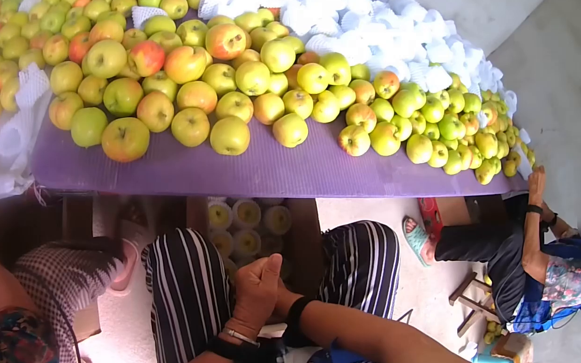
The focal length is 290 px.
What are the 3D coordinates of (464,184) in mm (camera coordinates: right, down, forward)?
(511, 3, 731)

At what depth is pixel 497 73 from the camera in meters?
1.02

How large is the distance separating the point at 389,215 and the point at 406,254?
7.00 inches

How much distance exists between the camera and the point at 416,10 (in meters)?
0.72

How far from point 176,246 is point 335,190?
304mm

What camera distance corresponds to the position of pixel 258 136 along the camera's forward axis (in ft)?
1.69

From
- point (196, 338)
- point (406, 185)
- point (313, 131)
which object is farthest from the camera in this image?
point (406, 185)

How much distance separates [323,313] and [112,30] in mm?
584

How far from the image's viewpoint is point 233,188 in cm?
46.0

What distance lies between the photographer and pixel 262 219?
81.2 centimetres

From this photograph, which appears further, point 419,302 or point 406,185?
point 419,302

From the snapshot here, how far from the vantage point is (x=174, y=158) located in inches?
17.08

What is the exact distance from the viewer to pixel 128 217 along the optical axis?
72.8 cm

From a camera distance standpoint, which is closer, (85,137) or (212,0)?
(85,137)

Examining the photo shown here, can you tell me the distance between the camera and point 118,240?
652 mm

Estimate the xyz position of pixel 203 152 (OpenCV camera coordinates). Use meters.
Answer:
(-0.143, -0.049, 0.460)

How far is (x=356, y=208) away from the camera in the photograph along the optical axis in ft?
3.75

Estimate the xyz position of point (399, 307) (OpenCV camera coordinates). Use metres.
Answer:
(0.450, 0.486, 1.010)

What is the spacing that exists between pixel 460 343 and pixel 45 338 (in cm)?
156.0

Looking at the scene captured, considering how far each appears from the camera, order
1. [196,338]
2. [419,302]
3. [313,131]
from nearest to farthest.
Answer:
[196,338]
[313,131]
[419,302]

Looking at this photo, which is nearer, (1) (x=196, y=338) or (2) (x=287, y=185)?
(1) (x=196, y=338)

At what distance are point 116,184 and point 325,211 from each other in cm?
81.9

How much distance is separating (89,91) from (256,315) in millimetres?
442
